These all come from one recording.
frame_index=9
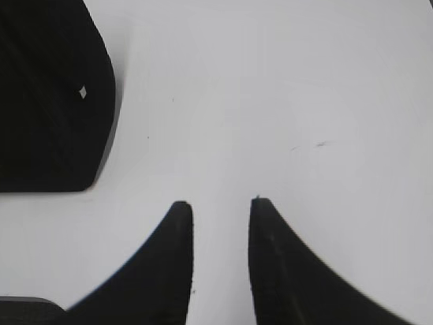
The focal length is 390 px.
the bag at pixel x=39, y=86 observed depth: 291 millimeters.
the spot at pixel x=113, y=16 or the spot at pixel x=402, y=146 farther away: The spot at pixel x=113, y=16.
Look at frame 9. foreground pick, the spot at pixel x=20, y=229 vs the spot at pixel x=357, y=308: The spot at pixel x=357, y=308.
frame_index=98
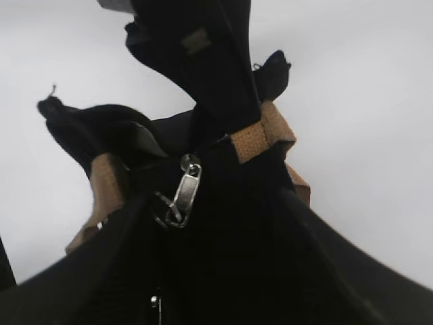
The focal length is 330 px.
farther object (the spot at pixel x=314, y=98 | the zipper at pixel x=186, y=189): The spot at pixel x=314, y=98.
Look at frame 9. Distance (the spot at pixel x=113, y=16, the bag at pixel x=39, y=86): 252 millimeters.
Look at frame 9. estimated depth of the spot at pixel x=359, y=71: 436 millimeters.
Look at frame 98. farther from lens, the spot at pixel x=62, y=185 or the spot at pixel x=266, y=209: The spot at pixel x=62, y=185.
